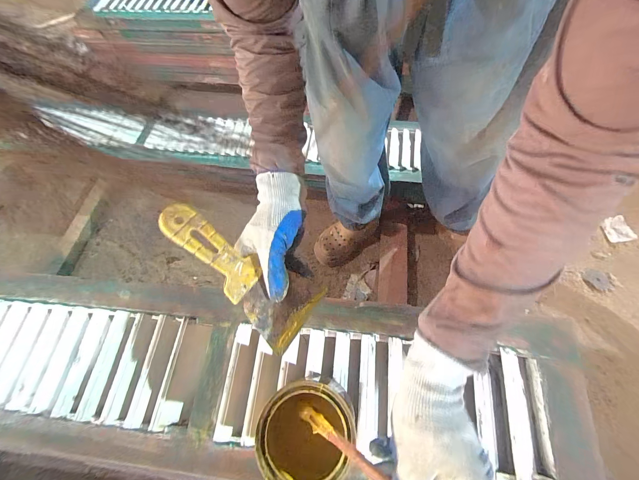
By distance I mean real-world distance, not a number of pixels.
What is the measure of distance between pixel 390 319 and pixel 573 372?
27.8 centimetres

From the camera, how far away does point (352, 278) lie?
971 millimetres

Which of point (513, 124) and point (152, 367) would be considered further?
point (513, 124)

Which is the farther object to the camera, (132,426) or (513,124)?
(513,124)

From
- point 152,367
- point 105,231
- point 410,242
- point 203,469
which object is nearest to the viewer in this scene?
point 203,469

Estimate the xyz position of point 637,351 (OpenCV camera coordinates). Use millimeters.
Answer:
(906, 318, 797)

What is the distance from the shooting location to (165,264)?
1045 mm

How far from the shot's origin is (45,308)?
527 millimetres

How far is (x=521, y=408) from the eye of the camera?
0.425 metres

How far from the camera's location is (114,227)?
1.112m

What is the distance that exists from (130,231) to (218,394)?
0.923m

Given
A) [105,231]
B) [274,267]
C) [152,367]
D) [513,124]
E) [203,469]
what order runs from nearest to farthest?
1. [274,267]
2. [203,469]
3. [152,367]
4. [513,124]
5. [105,231]

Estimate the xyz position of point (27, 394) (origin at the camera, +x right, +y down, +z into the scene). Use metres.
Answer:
(-0.465, 0.247, 0.464)

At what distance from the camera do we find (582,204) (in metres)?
0.194

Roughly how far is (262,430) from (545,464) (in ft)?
1.300

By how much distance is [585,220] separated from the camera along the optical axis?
19.3 centimetres

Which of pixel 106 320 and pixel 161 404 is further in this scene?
pixel 106 320

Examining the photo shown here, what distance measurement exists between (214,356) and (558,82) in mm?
528

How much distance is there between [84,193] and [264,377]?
4.004 ft

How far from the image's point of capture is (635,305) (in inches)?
34.28

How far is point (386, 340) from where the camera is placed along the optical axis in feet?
1.512

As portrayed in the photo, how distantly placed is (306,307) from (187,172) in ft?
3.650

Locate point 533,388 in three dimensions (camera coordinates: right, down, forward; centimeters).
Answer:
(32.8, 22.8, 43.1)
